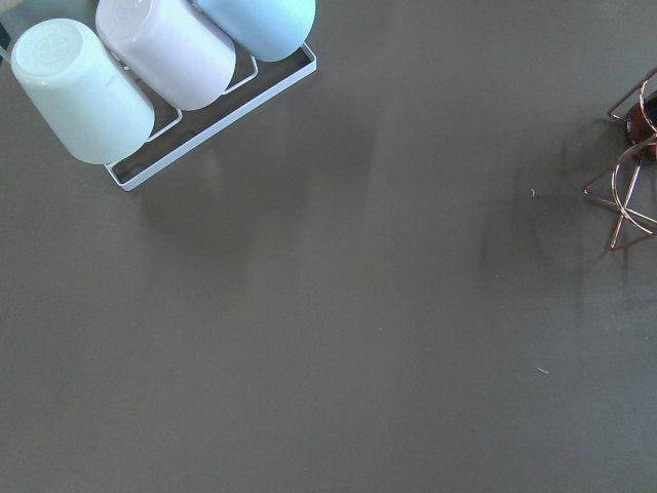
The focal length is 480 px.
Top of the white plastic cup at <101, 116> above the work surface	16.4 cm.
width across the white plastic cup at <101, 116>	6.4 cm.
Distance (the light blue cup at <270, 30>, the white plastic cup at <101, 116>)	14.3 cm.
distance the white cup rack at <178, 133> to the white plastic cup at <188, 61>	13.1 cm.
